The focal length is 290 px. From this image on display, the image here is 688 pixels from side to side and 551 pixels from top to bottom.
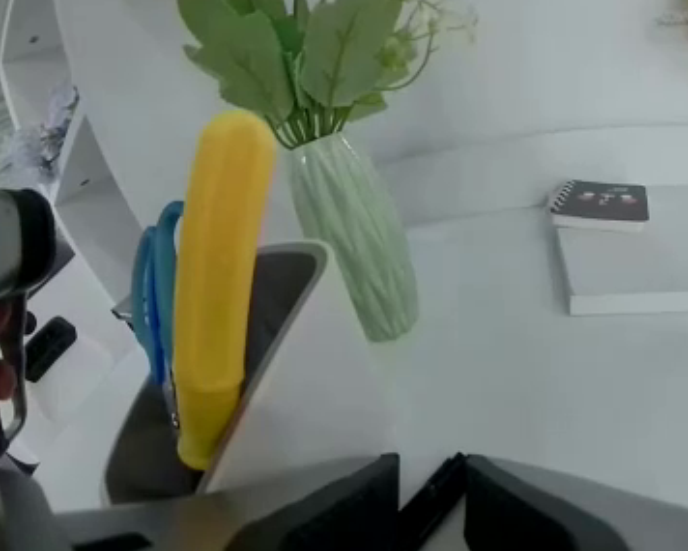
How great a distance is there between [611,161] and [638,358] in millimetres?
244

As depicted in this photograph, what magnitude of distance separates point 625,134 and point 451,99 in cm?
19.0

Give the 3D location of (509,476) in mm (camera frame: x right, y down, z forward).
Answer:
(49, 64, 68)

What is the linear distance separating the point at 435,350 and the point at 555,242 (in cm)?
14.5

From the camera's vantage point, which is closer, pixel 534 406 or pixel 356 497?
pixel 356 497

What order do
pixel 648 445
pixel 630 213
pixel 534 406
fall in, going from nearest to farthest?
pixel 648 445 → pixel 534 406 → pixel 630 213

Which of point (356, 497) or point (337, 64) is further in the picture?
point (337, 64)

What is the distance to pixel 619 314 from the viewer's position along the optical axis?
11.5 cm

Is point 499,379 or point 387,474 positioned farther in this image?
point 499,379

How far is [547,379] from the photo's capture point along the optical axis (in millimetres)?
110

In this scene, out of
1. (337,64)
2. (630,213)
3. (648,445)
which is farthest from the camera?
(630,213)

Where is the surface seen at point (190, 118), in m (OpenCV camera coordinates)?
(-0.156, -0.152, 0.276)

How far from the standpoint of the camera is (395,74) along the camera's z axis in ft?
0.435

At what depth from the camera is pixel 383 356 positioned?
180mm

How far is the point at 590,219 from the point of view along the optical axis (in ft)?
0.573

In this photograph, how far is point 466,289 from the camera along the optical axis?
0.203 m

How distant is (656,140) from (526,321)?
0.866 ft

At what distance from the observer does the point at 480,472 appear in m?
0.077

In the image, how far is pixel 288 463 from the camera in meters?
0.084

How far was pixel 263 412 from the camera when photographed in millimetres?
78

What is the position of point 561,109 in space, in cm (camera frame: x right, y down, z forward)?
(21.1, -18.6, 23.3)

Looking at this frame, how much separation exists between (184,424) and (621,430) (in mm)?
158

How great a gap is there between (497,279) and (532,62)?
23.8 cm
